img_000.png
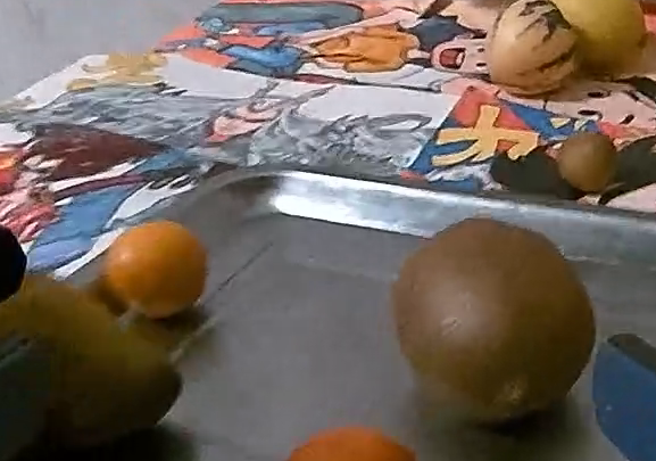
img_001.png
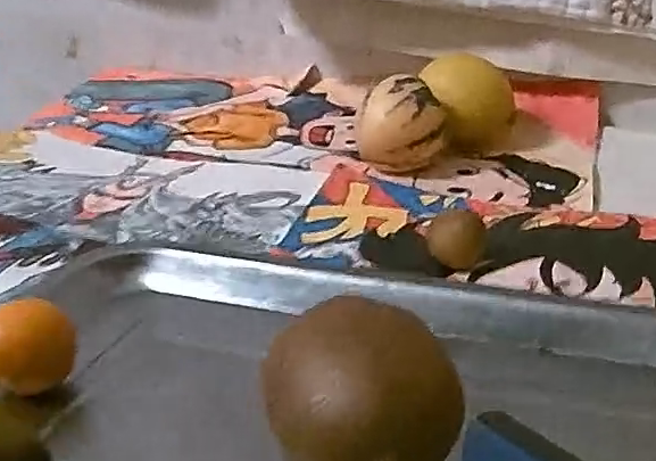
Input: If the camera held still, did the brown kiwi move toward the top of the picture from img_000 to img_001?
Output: no
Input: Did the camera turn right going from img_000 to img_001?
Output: yes
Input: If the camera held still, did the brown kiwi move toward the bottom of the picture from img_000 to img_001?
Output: yes
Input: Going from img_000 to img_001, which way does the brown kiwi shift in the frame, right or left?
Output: left
